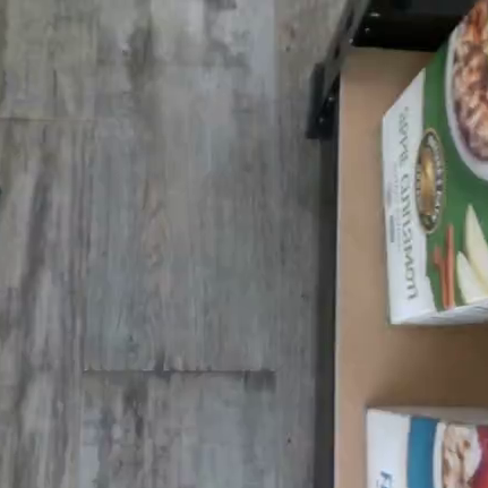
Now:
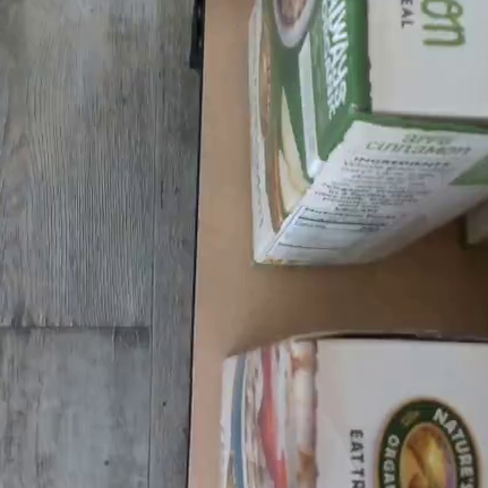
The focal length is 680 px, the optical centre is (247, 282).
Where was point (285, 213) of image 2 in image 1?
[463, 303]
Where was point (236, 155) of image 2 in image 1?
[370, 229]
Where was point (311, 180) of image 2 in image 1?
out of view
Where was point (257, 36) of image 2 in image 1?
[409, 139]
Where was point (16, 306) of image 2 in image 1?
[158, 352]
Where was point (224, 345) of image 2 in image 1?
[364, 397]
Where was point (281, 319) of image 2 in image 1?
[413, 374]
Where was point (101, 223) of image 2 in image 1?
[230, 279]
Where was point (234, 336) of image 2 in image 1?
[370, 388]
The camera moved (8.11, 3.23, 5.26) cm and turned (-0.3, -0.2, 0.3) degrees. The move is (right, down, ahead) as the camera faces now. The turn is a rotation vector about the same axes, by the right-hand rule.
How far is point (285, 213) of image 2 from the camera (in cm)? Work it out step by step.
Match in image 1: (463, 303)
Lens distortion: small
With the camera's turn undone = (463, 303) rotated by (0.3, 0.2, -0.3) degrees = (466, 298)
Disparity in x = 466 − 285 = 181 px
Pixels from centre = 466 − 247 = 219 px
Depth = (focal length × move right − pixels from centre × move ahead) / disparity = (680 × 8.11 − 219 × 5.26) / 181 = (5514.8 − 1151.94) / 181 = 4362.86 / 181 = 24.1 cm
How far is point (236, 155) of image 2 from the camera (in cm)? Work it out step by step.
Match in image 1: (370, 229)
Lens distortion: small
With the camera's turn undone = (370, 229) rotated by (0.3, 0.2, -0.3) degrees = (372, 225)
Disparity in x = 372 − 236 = 136 px
Pixels from centre = 372 − 247 = 125 px
Depth = (focal length × move right − pixels from centre × move ahead) / disparity = (680 × 8.11 − 125 × 5.26) / 136 = (5514.8 − 657.5) / 136 = 4857.3 / 136 = 35.7 cm
